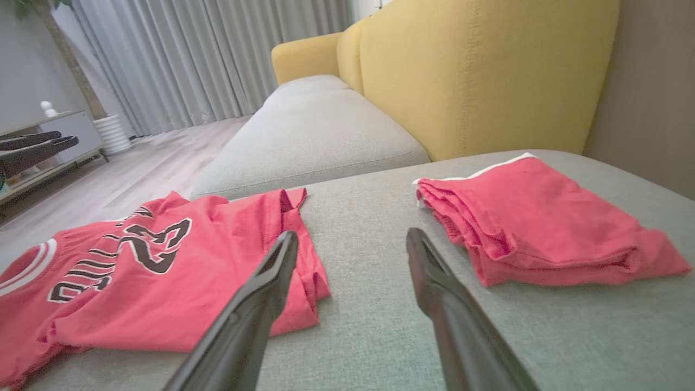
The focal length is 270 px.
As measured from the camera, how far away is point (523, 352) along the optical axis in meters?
0.153

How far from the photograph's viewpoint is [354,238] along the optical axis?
26.0 cm

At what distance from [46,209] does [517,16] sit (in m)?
2.555

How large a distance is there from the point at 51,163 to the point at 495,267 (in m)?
2.942

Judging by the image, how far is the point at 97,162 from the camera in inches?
99.76

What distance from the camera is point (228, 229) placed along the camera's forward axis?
0.859 feet

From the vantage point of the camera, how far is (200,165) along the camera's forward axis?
6.142 ft

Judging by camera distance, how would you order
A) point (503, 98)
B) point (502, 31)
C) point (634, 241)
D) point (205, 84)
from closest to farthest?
point (634, 241) < point (502, 31) < point (503, 98) < point (205, 84)

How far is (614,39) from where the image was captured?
44.5 cm

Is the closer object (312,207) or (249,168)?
(312,207)

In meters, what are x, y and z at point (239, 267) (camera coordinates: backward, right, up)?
(-0.232, -0.094, -0.044)

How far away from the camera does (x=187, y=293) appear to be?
22.1 cm

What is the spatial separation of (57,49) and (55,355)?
370.3 centimetres

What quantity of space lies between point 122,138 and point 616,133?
367.8 cm

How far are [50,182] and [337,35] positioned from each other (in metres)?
2.836

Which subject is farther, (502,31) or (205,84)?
(205,84)

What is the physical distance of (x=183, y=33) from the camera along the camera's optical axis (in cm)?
289.8

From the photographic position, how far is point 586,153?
1.822 ft

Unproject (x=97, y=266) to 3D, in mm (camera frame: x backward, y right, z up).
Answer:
(-273, -263, -52)

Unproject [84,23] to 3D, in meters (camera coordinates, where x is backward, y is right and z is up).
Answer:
(-2.687, -2.832, 2.095)

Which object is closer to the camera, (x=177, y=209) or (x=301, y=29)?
(x=177, y=209)

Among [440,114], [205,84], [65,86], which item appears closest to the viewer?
[440,114]

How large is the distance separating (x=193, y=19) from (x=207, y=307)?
380.4cm
